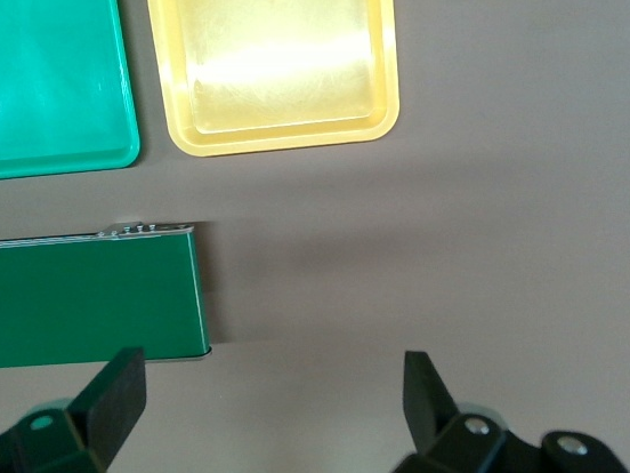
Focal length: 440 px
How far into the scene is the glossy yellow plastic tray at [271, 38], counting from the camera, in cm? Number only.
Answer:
50.9
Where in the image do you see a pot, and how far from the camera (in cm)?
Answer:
no pot visible
